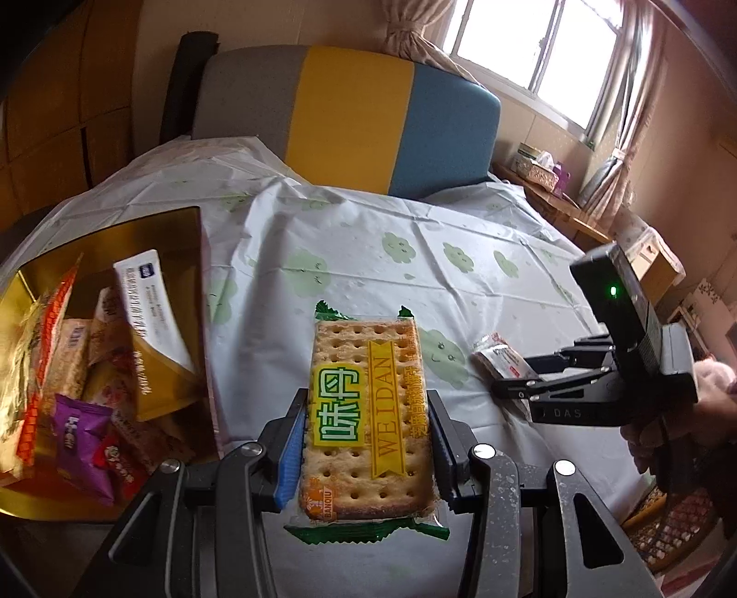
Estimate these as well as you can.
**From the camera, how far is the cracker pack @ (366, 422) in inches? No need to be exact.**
The cracker pack @ (366, 422) sits about 4 inches away.

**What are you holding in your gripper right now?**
I am holding a clear-wrapped pack of crackers with green ends.

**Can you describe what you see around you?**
I see a room with a bright window, curtains and a surface covered by a white sheet with green cloud-like prints. A gold-lined box of wrapped snacks is on the left, and on the right a hand holds another black gripper near a small packet. My own gripper is in the foreground.

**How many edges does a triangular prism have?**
Nine edges

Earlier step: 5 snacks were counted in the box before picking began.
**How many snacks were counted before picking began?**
5 snacks

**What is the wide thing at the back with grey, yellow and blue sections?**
It looks like a padded headboard or backrest.

